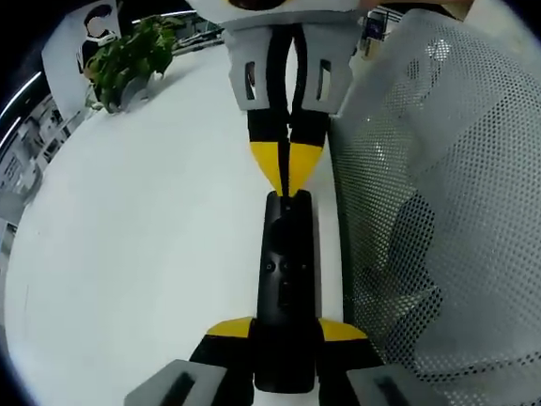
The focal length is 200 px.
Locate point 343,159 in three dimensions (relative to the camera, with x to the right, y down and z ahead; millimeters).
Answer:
(81, -50, 208)

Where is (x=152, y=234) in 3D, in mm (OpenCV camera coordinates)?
(-117, 28, 170)

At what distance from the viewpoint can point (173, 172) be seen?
0.720ft

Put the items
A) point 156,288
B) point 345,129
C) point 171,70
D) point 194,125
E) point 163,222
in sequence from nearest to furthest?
point 156,288
point 163,222
point 345,129
point 194,125
point 171,70

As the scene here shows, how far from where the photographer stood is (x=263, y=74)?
110 millimetres

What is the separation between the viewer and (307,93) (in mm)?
109

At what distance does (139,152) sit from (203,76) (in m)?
0.370

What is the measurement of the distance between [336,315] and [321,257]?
4.6 centimetres

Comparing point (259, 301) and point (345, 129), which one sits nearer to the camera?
point (259, 301)

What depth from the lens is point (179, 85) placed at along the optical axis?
0.462m

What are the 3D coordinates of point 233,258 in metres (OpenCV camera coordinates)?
(-0.030, 0.043, 0.150)

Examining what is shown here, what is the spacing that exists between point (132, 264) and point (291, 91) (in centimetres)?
36.3

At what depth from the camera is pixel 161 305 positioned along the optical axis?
0.128 m

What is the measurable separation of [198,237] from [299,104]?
132 mm

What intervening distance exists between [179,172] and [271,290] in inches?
6.86

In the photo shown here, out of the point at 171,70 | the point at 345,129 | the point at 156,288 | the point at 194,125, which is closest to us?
the point at 156,288

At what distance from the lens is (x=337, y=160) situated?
0.697 ft

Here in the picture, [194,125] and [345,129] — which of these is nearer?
[345,129]

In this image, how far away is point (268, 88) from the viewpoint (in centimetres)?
11.6

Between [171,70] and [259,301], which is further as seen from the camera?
[171,70]

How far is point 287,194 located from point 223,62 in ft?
2.296

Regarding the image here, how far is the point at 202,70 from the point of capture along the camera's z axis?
0.542 meters

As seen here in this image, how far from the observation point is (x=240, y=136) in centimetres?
24.6
